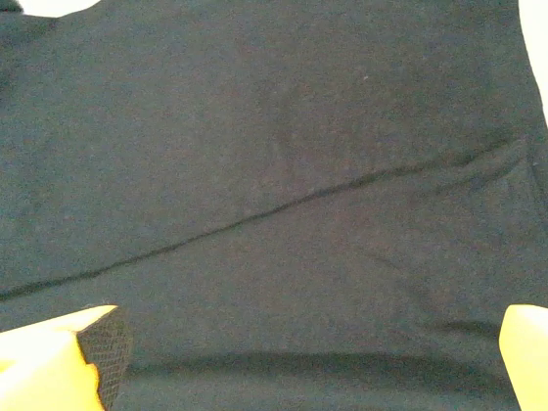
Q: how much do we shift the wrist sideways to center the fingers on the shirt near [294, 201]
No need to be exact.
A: left: 12 mm
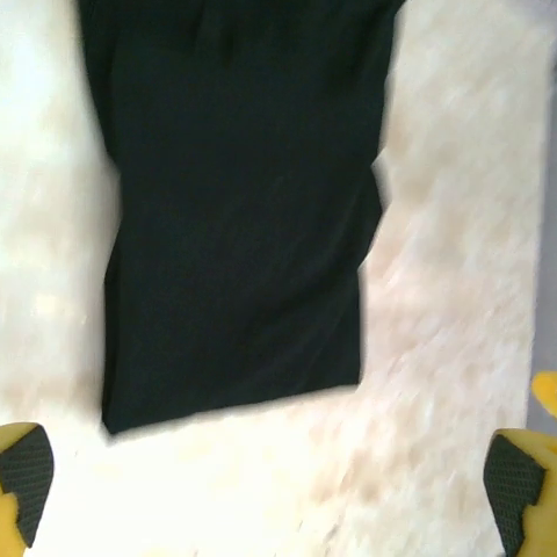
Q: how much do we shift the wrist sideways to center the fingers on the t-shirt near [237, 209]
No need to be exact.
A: left: 20 mm
